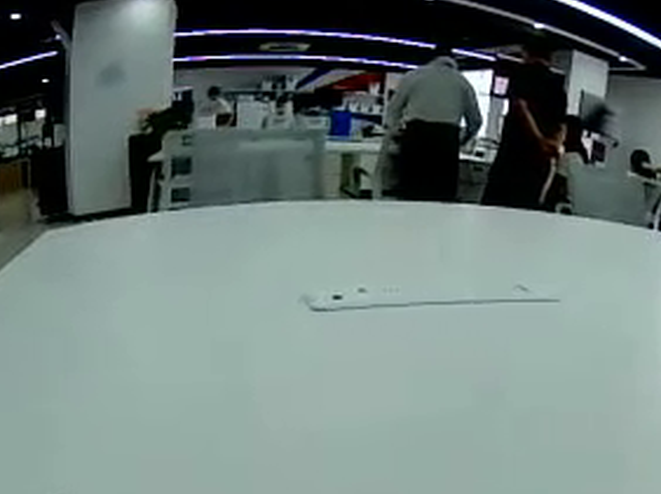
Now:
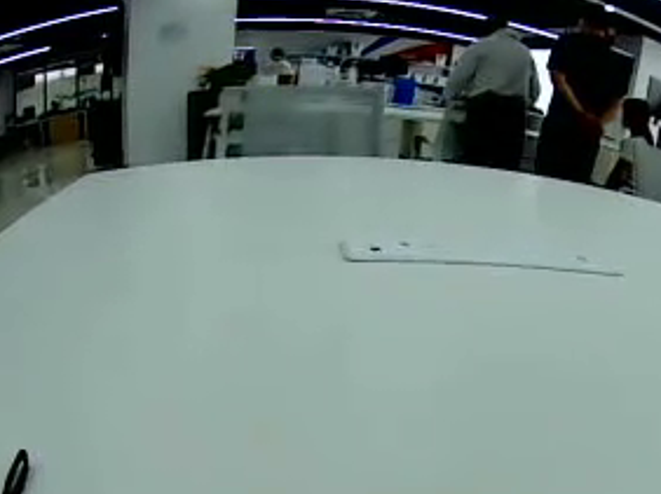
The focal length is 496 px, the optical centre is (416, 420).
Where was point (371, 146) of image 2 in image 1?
[314, 183]
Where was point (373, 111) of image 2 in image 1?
[314, 147]
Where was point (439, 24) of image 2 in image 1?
[371, 53]
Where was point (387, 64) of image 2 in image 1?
[322, 96]
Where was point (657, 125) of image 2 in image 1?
[591, 138]
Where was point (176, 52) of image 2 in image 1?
[116, 96]
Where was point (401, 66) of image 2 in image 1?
[336, 97]
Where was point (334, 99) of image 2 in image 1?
[274, 138]
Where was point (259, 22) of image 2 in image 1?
[195, 60]
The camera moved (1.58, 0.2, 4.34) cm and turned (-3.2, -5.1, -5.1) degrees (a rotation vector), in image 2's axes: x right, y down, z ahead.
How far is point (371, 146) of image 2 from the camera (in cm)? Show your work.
In image 1: (314, 183)
Lens distortion: too large to triangulate
Estimated depth: about 139.8 cm
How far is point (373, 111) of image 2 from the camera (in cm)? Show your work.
In image 1: (314, 147)
Lens distortion: too large to triangulate
Estimated depth: about 135.4 cm
